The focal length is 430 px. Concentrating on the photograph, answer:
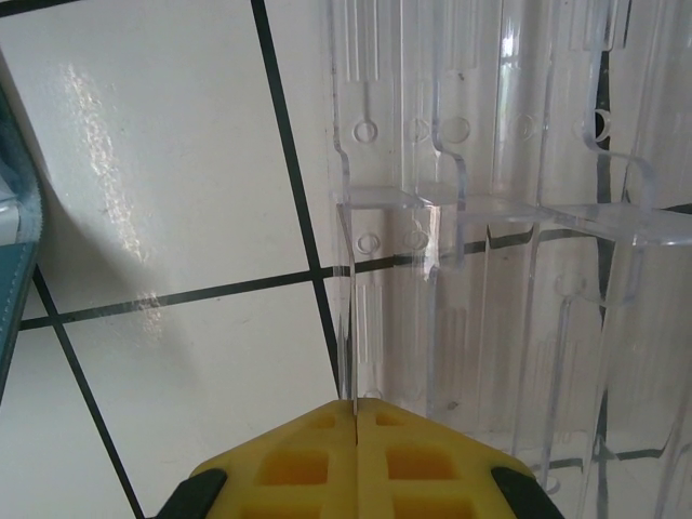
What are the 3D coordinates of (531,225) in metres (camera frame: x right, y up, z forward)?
(0.063, 0.013, 0.143)

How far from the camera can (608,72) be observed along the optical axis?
0.130 metres

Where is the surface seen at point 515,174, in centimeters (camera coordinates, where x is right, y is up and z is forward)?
(5.6, 2.9, 14.0)

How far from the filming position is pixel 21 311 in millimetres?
129

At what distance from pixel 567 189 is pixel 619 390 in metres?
0.083

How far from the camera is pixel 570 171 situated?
0.139 m

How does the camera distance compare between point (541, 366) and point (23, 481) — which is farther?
point (23, 481)

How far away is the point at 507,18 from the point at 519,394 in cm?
13.0

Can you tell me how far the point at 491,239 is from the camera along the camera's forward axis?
14.5cm

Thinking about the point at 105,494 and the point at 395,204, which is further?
the point at 105,494

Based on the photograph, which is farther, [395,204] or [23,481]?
[23,481]

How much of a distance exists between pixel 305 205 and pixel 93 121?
0.241ft

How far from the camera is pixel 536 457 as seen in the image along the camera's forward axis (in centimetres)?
17.3

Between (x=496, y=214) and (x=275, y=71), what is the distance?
8.5 cm

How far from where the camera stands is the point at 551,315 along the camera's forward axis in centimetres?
15.4

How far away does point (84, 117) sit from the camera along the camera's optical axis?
0.137 m

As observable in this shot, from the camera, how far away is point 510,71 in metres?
0.130

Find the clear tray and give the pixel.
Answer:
(487,216)
